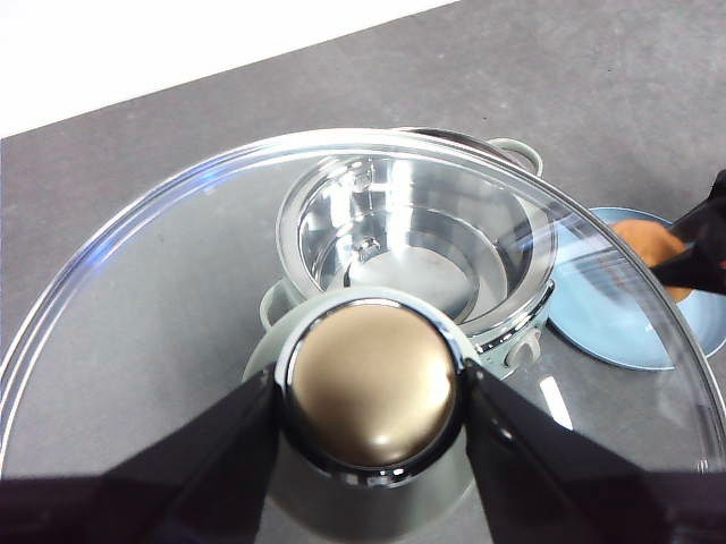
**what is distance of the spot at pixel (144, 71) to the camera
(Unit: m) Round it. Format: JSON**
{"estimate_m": 0.75}

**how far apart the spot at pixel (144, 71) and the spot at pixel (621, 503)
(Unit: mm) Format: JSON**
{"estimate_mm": 836}

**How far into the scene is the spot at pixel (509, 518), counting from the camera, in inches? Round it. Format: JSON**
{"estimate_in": 4}

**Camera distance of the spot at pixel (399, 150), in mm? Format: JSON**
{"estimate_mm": 208}

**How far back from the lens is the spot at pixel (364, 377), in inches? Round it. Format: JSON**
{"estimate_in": 4}

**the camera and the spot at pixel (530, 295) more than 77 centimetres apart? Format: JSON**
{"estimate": false}

